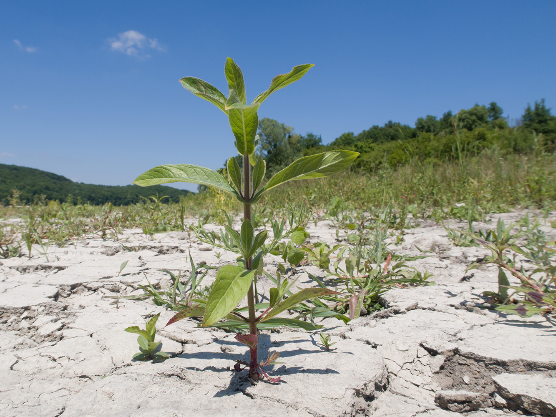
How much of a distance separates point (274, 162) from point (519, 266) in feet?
108

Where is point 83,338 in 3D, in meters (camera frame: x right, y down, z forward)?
(-0.86, 0.58, 1.28)

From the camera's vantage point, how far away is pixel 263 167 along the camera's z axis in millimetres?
976

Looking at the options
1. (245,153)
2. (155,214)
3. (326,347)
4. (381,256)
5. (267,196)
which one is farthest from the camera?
(267,196)

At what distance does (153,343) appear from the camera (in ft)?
3.75

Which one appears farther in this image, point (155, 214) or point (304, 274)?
point (155, 214)

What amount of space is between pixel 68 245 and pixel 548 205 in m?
5.90

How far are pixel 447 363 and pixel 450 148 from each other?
709 inches

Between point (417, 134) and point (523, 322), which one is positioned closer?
point (523, 322)

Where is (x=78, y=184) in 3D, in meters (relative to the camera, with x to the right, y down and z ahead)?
(-21.97, -2.64, 32.01)

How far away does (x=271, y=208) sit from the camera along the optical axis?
4.93m

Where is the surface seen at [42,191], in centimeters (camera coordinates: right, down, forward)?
(-2168, -160, 2678)

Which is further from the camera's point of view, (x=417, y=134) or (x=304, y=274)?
(x=417, y=134)

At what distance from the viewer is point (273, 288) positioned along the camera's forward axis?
0.98 meters

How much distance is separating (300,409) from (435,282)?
143cm

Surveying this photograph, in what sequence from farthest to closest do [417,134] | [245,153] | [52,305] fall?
[417,134] > [52,305] > [245,153]

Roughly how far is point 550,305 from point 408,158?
6.16 m

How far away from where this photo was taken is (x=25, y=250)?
9.28ft

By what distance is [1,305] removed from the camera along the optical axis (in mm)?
1576

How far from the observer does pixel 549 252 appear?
6.89 ft

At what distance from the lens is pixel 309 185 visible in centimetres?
598

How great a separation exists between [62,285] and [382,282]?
2059 mm

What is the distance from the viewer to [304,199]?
16.0 feet
